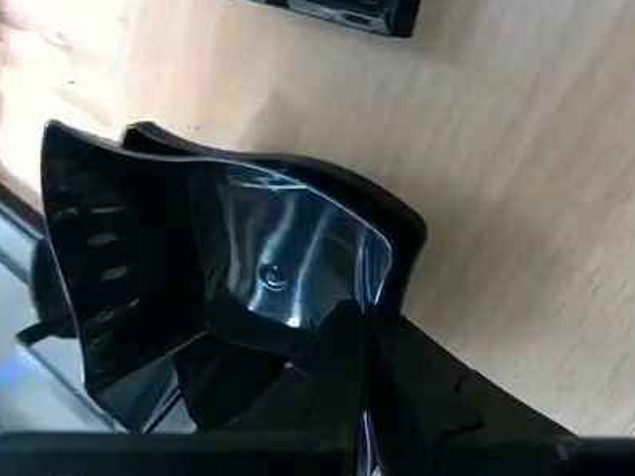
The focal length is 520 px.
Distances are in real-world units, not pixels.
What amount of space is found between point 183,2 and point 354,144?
78mm

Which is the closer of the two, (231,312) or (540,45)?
(540,45)

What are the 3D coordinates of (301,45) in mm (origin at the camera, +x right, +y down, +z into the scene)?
(-5, -56, 151)

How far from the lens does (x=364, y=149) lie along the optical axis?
14.9cm

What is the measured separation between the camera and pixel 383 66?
0.454 ft

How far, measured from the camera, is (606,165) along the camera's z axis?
116mm

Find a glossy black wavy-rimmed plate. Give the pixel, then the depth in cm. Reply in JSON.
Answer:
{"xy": [280, 267], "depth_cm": 15.0}

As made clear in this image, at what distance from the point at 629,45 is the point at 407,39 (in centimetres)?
5.0

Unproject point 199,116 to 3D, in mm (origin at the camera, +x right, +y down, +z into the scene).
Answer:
(-41, -42, 182)

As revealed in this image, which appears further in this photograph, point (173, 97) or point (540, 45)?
point (173, 97)

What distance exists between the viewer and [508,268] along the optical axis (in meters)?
0.135

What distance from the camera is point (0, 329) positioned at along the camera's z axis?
7.533 feet

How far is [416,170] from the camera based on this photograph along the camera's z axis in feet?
0.464

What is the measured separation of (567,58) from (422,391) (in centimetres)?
8.6

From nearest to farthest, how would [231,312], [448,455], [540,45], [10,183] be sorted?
1. [448,455]
2. [540,45]
3. [231,312]
4. [10,183]

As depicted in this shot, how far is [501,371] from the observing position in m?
0.145

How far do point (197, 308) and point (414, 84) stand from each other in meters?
0.093

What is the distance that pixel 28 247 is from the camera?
0.493 m
